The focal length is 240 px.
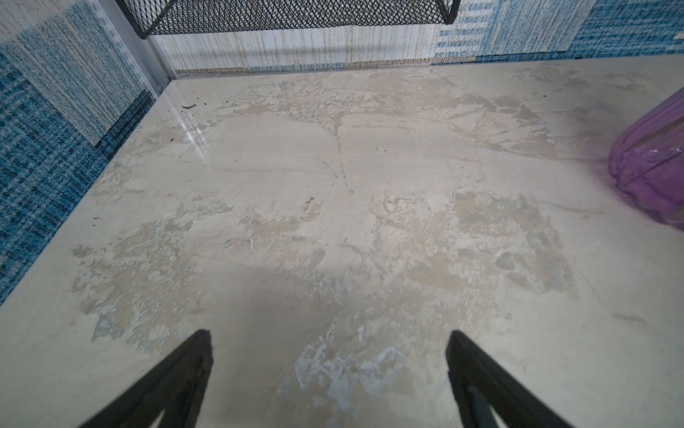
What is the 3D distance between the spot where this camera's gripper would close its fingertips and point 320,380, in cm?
6.5

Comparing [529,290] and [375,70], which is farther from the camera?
[375,70]

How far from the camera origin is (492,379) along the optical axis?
2.87 inches

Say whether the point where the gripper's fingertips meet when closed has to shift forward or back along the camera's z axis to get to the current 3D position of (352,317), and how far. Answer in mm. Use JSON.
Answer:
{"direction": "forward", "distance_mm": 64}

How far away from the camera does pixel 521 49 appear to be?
35.4cm

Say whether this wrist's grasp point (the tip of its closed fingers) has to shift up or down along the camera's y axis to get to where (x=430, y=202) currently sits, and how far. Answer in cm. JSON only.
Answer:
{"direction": "up", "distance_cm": 5.5}

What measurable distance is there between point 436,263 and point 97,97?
0.43m

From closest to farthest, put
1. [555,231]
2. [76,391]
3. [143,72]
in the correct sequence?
[76,391] < [555,231] < [143,72]

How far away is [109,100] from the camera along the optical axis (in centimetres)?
32.0

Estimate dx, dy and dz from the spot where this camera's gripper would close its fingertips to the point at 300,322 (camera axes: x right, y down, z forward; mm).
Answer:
(-20, 21, 64)

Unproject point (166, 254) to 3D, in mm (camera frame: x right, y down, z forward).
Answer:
(-133, 36, 195)

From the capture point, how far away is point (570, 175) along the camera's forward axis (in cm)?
21.6

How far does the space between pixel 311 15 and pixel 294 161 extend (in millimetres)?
171

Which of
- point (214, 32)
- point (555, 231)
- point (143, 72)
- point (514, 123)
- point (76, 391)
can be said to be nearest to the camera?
point (76, 391)

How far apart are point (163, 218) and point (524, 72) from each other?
0.46 metres

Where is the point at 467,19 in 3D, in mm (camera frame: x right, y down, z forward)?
(188, -241, 328)

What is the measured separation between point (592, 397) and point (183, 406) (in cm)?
20.0

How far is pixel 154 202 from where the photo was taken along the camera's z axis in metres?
0.23

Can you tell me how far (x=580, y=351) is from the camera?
142 mm

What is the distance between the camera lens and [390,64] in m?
0.35

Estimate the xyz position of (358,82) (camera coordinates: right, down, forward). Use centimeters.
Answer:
(3.8, -15.9, 32.5)

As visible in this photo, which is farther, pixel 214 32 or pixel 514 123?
pixel 214 32

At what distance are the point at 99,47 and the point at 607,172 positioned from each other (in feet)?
1.88

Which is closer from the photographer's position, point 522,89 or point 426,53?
point 522,89

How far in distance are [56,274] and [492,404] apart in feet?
0.96

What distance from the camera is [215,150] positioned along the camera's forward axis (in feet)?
0.87

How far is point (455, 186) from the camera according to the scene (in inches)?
8.50
